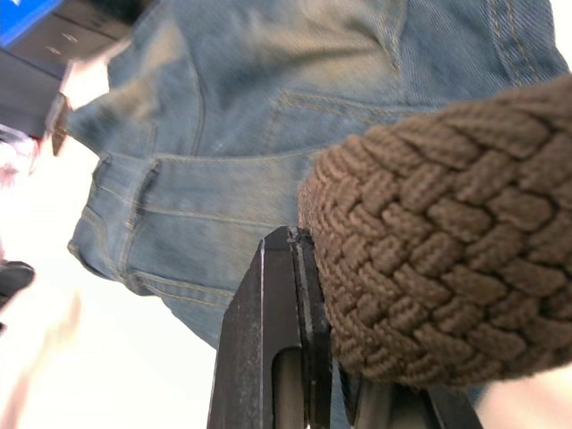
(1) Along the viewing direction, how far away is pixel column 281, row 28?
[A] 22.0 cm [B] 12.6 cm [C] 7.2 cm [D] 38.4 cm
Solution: A
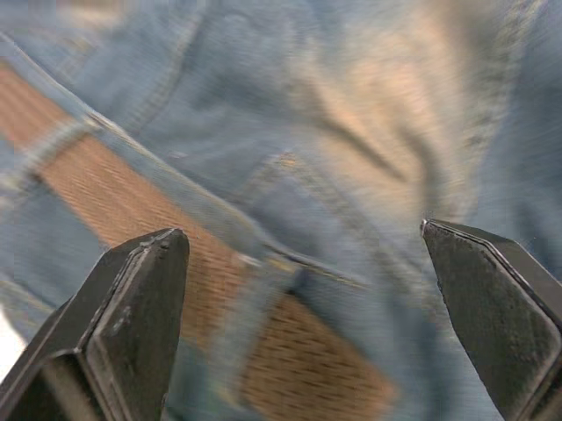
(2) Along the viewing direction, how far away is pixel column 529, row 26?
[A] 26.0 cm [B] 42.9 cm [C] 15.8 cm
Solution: C
